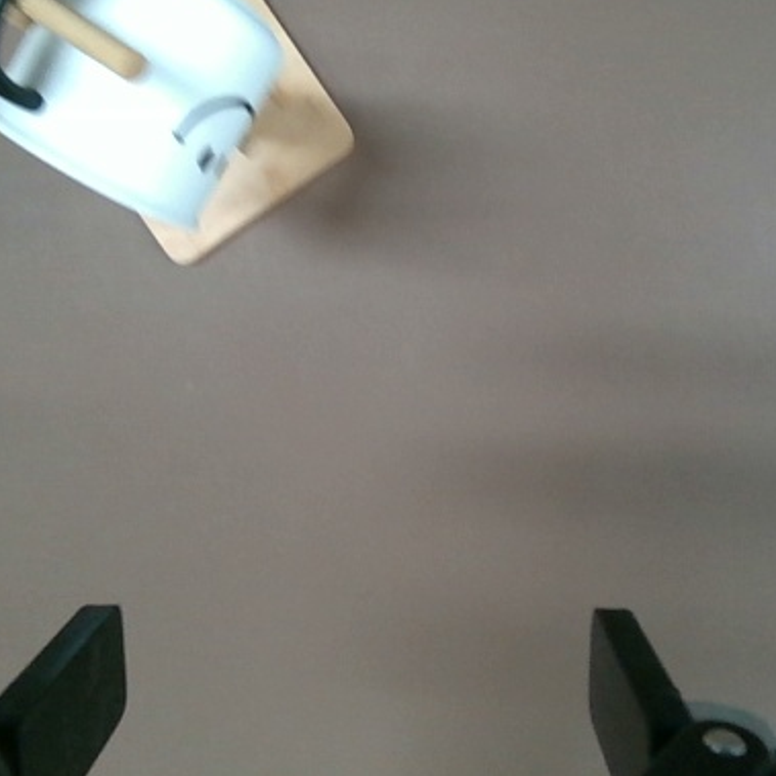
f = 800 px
[request] Should someone push the white cup leftward, as the camera sees it, to bring it within the gripper's reach?
[A] no
[B] yes
[reply] [A] no
[request] If you stood in front of the camera facing into its lens, which hand would be on the side of the white cup: right or left?
[A] right
[B] left
[reply] [A] right
